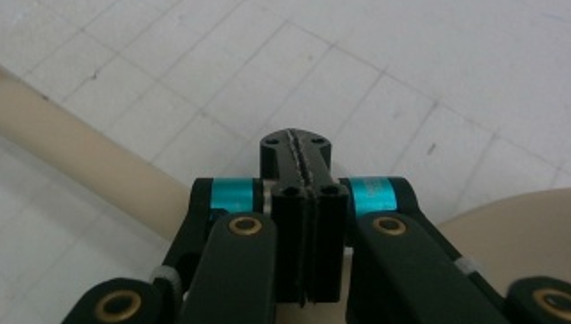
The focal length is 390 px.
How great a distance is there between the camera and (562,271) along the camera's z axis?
0.10 m

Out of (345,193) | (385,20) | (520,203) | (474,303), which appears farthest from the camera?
(385,20)

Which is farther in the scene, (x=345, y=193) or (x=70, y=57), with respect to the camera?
(x=70, y=57)

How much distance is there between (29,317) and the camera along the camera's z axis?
0.09 m

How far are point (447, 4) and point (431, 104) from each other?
4.7 cm

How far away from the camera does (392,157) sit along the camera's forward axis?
0.390 ft

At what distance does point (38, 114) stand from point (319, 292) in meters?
0.10

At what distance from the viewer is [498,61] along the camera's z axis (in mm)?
137

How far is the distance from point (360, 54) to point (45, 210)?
111 mm

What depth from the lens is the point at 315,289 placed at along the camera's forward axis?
0.258 ft

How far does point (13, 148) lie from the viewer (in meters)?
0.11

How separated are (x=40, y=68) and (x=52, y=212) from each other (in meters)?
0.05

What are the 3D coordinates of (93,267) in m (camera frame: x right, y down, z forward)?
(-0.051, 0.028, 0.100)

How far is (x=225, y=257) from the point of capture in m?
0.06

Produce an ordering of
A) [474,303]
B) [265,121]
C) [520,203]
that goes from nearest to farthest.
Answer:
[474,303] < [520,203] < [265,121]

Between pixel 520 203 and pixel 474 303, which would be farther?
pixel 520 203

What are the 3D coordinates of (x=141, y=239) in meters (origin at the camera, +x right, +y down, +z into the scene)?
(-0.039, 0.021, 0.103)

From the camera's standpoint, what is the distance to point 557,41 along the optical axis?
0.14 metres

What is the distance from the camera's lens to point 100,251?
101mm

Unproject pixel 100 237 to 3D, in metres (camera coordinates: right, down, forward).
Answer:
(-0.051, 0.021, 0.103)

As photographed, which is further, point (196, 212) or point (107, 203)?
point (107, 203)
